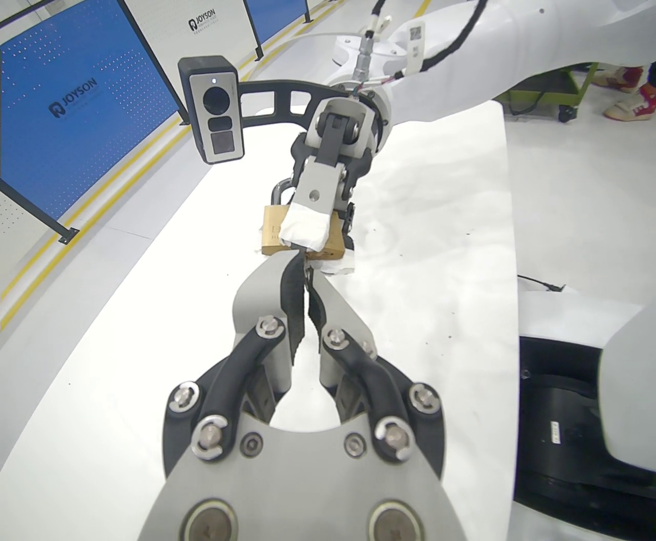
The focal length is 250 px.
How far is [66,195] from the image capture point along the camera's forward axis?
61.90 inches

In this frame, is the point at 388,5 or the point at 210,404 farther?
the point at 388,5

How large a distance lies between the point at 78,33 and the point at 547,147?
114.49 inches

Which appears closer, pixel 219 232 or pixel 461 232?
pixel 461 232

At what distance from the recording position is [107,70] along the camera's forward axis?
1.558m

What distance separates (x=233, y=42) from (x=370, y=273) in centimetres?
327.4

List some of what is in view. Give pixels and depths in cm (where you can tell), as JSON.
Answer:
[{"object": "brass padlock", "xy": [272, 230], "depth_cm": 13.3}, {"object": "key", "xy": [306, 265]}]

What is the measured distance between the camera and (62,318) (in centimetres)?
127.6

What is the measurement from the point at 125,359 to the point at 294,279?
1.212 ft

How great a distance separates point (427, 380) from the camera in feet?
0.832

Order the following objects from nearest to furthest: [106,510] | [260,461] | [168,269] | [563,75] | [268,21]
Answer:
[260,461] < [106,510] < [168,269] < [563,75] < [268,21]

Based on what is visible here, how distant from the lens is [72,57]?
1.354 metres

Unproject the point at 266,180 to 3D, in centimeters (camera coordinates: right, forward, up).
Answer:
(-8.9, 49.6, 18.9)

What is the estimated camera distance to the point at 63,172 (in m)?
1.521

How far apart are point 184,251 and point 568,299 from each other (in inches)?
30.99

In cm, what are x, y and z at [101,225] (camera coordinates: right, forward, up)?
(-146.1, 164.8, 33.7)

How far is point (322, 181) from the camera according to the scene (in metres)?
0.127

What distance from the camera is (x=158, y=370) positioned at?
0.322 meters
